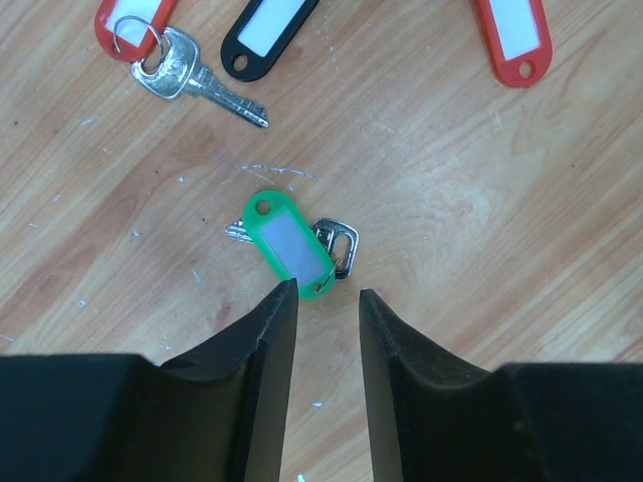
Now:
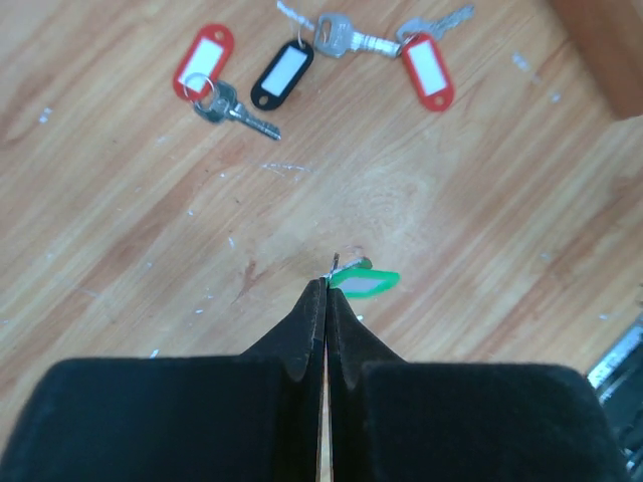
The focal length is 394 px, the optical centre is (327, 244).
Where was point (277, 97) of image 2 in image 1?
[263, 58]
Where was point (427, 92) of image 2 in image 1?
[506, 55]
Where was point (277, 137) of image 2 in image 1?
[263, 122]
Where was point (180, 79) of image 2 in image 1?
[107, 24]
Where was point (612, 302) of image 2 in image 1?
out of view
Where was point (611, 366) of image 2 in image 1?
out of view
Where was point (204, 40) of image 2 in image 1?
out of view
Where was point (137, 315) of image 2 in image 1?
hidden
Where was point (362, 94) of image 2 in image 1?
[400, 55]
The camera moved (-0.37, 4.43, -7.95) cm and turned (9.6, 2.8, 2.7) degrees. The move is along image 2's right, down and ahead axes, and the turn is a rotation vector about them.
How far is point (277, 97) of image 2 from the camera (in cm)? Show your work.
In image 1: (263, 58)
Lens distortion: small
With the camera's turn undone = (263, 58) rotated by (-9.6, -2.8, -2.7) degrees = (241, 136)
Shift in y = 136 - 97 = 39 px
Pixels from centre = 136 - 244 = -108 px
Depth = (focal length × move down - pixels from centre × move ahead) / shift = (394 × 4.43 - (-108) × (-7.95)) / 39 = (1745.42 - 858.6) / 39 = 886.82 / 39 = 22.7 cm
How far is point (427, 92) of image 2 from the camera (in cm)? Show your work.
In image 1: (506, 55)
Lens distortion: small
With the camera's turn undone = (506, 55) rotated by (-9.6, -2.8, -2.7) degrees = (466, 127)
Shift in x = 466 - 427 = 39 px
Pixels from centre = 466 - 327 = 139 px
Depth = (focal length × move right - pixels from centre × move ahead) / shift = (394 × (-0.37) - 139 × (-7.95)) / 39 = (-145.78 - (-1105.05)) / 39 = 959.27 / 39 = 24.6 cm
